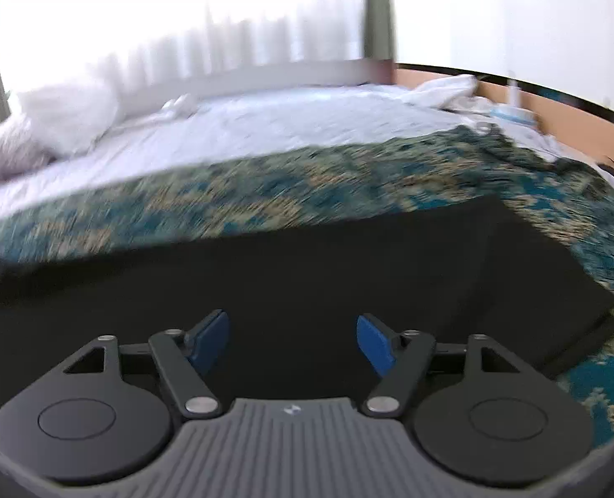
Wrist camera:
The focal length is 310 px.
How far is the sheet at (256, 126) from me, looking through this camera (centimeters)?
71.3
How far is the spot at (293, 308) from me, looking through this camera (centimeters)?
21.1
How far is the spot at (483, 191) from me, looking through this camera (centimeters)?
33.8
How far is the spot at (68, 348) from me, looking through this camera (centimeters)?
17.2
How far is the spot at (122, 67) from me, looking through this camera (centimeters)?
115.6
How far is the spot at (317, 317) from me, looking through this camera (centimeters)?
20.2
